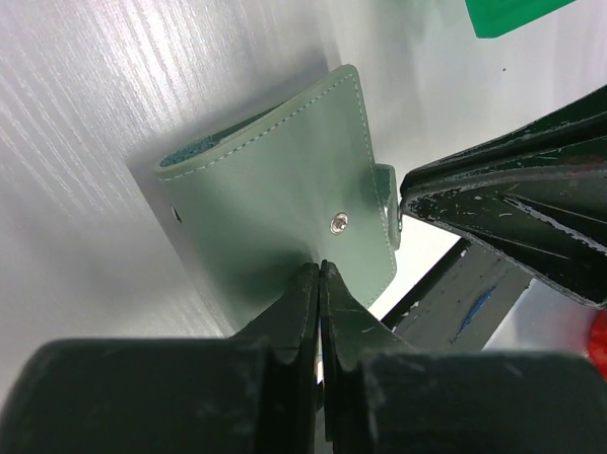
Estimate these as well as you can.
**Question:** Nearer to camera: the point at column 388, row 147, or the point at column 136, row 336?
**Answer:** The point at column 136, row 336.

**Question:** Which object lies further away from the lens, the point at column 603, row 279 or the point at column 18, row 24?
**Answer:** The point at column 603, row 279.

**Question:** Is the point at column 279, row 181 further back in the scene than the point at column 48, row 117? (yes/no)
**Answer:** Yes.

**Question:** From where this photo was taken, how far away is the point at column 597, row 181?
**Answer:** 119 mm.

